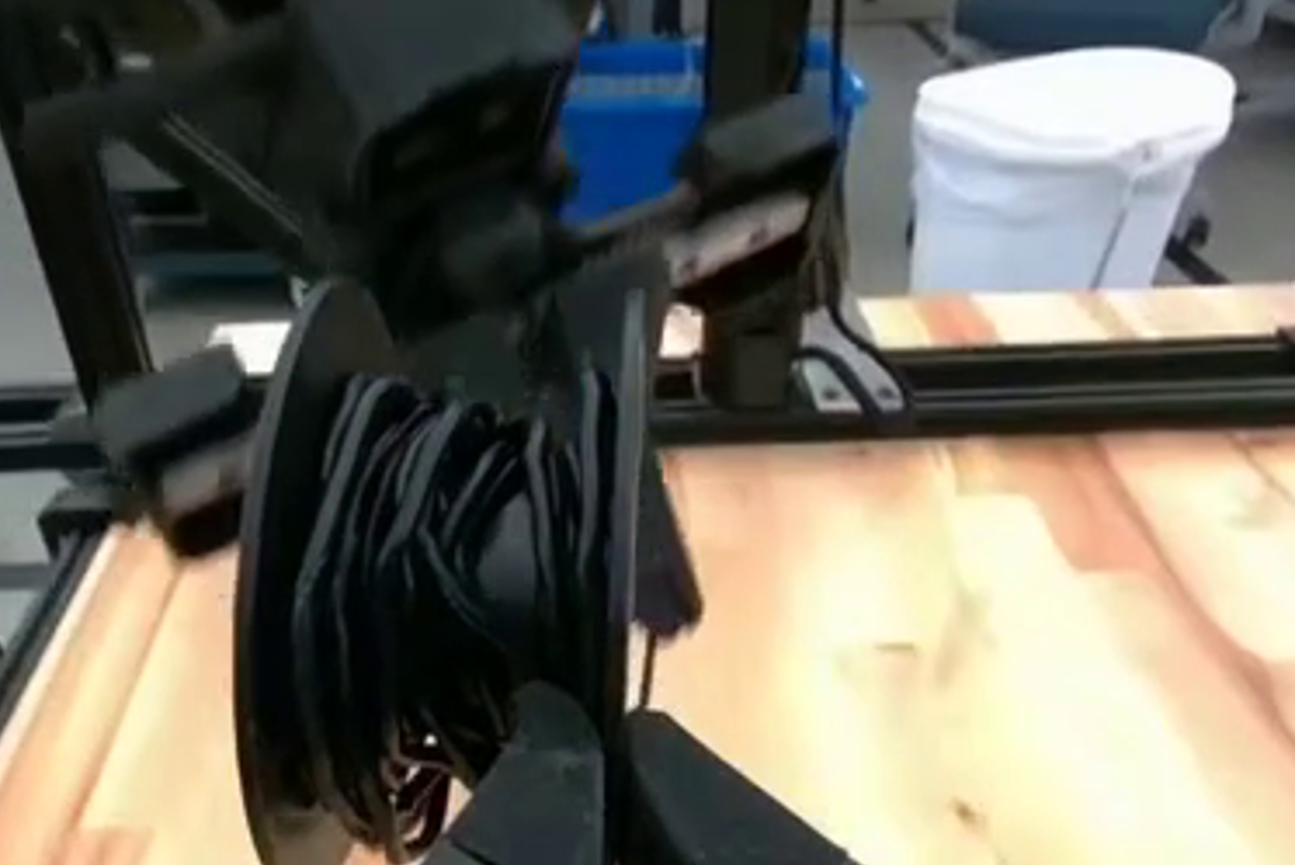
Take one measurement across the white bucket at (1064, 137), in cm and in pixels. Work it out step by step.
True size: about 37.4 cm
Edge pixels: (914, 170), (1192, 170)
Apparent size = 1192 - 914 = 278 px
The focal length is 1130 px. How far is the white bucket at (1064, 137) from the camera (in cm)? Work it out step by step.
Depth = focal length * true size / apparent size = 1130 * 37.4 / 278 = 152.0 cm
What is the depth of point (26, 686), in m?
0.516
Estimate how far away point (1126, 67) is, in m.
1.651
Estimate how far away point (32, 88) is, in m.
0.530
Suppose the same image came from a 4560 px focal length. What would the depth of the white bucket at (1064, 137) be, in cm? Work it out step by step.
Depth = focal length * true size / apparent size = 4560 * 37.4 / 278 = 613.5 cm
